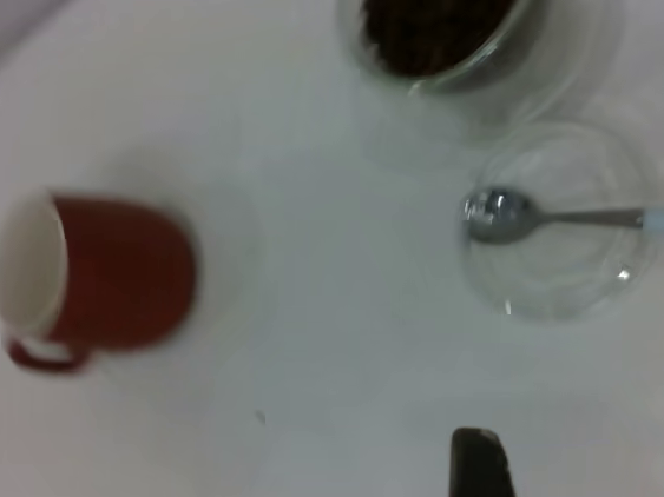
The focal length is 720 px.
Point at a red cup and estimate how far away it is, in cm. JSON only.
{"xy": [96, 273], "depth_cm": 38.2}
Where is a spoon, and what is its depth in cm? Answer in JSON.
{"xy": [499, 217], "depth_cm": 33.1}
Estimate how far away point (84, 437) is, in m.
0.505
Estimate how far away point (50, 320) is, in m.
0.382
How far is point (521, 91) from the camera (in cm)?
33.0
